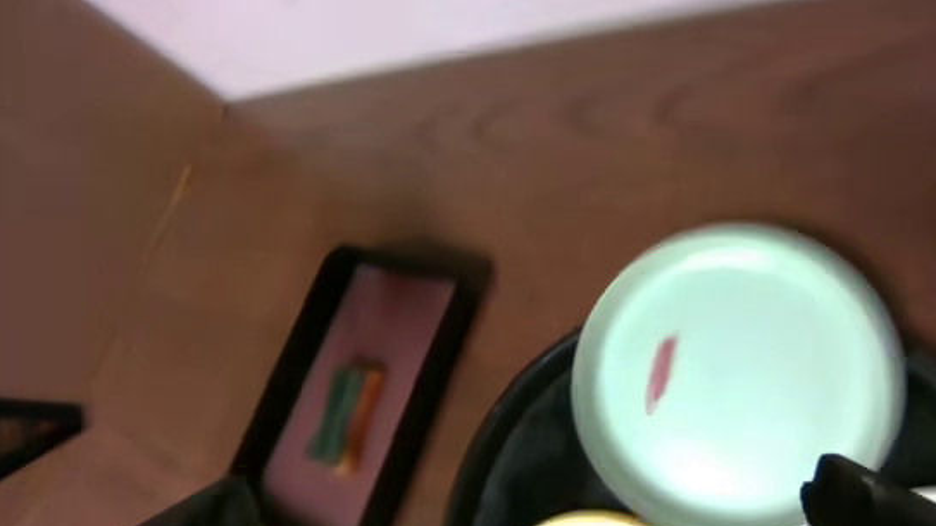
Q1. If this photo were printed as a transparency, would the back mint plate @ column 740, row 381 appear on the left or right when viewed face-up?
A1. Right.

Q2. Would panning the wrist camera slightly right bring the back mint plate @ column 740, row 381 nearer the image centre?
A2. Yes.

